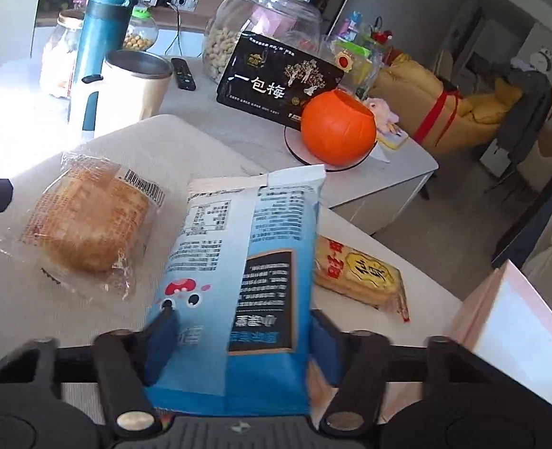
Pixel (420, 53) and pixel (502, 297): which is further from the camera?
Pixel (420, 53)
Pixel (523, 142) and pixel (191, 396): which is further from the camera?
Pixel (523, 142)
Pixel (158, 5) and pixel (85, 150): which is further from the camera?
Pixel (158, 5)
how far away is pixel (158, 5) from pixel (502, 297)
Approx. 2.179 metres
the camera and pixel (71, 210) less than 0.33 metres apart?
Yes
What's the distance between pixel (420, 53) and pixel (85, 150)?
Approx. 5.187 metres
